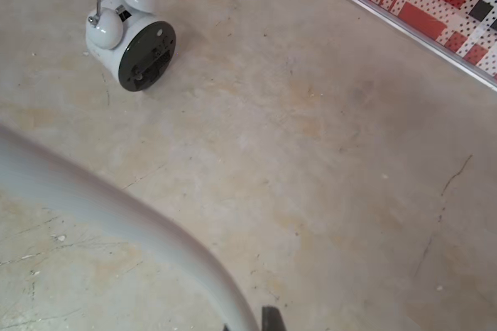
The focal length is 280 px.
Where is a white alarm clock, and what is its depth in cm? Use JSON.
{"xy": [130, 39], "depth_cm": 26.6}
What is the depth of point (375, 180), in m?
0.302
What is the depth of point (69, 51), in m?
0.360
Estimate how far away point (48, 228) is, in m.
0.273
